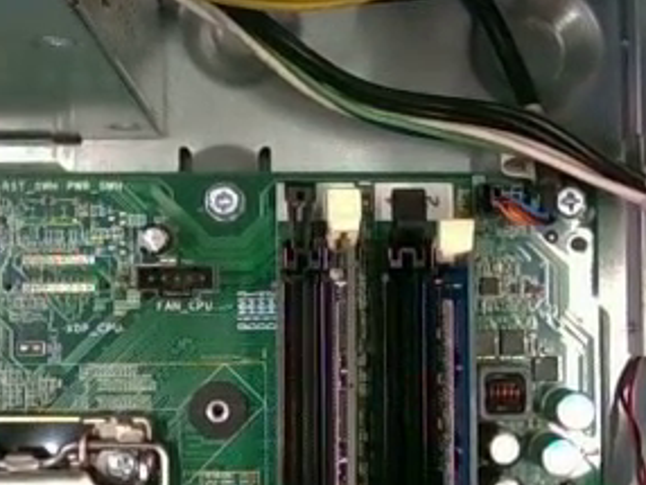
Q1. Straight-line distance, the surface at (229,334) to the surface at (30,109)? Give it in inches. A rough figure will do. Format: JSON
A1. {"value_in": 2}

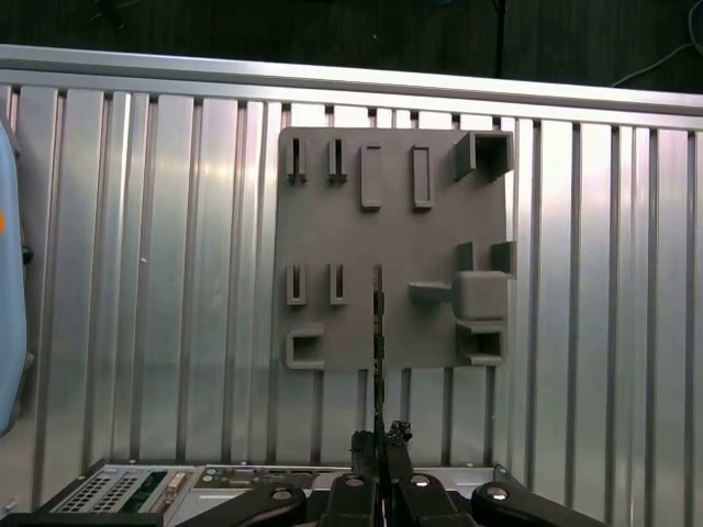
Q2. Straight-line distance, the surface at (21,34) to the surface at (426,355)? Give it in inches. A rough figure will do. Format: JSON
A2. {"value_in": 54}

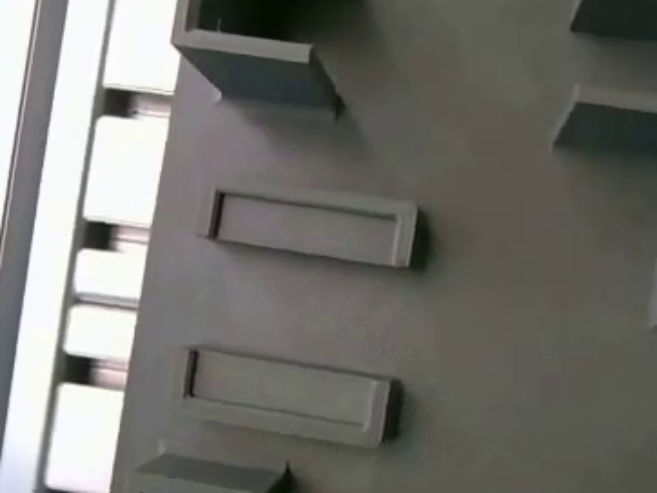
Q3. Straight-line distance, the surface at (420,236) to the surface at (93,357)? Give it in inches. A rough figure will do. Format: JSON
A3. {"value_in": 4}

